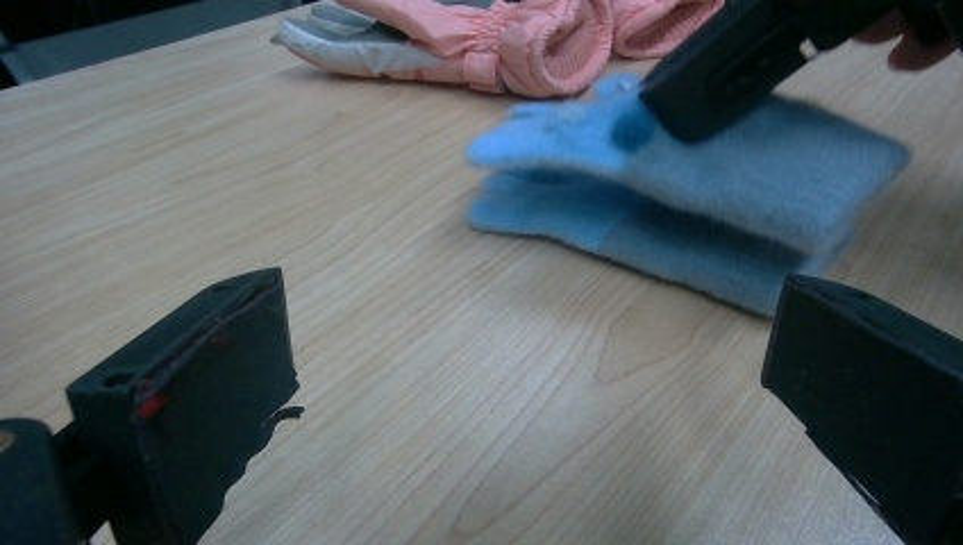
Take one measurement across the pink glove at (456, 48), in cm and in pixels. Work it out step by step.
True size ≈ 20.7 cm
Opposite edges: (289, 48), (609, 48)
Size in the image = 609 − 289 = 320 px
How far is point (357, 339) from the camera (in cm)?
16.2
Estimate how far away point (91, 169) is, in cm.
26.3
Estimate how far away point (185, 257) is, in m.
0.200
